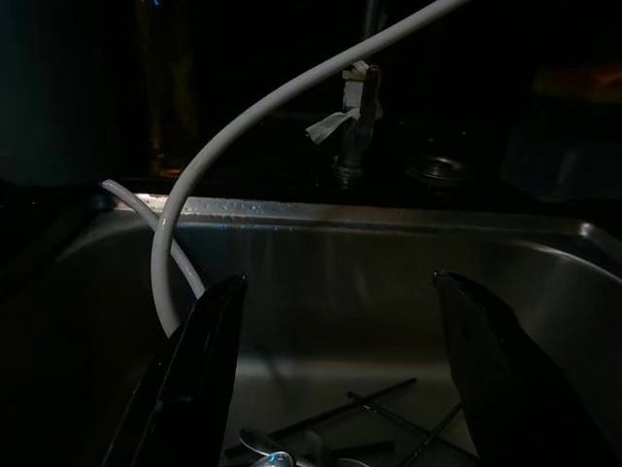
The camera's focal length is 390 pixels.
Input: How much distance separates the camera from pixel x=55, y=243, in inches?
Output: 12.9 inches
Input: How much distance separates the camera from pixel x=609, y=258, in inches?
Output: 15.6 inches
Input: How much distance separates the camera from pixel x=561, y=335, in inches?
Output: 16.1 inches
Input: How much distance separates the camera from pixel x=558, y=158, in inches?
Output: 16.2 inches
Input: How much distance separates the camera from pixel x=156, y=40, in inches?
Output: 13.6 inches
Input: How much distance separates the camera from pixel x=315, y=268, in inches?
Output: 16.4 inches
